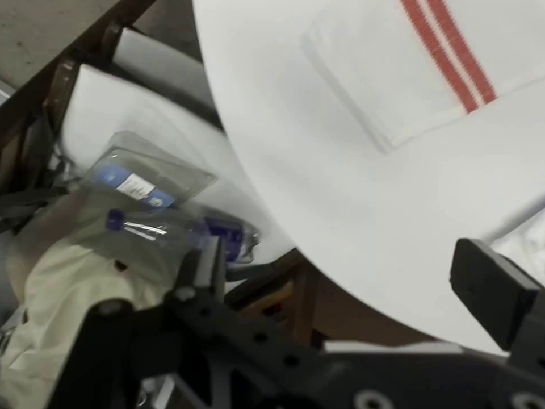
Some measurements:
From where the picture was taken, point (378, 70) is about 0.354 m away.
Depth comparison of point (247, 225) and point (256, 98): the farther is point (247, 225).
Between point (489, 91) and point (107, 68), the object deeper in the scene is point (107, 68).
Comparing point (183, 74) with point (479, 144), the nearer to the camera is point (479, 144).
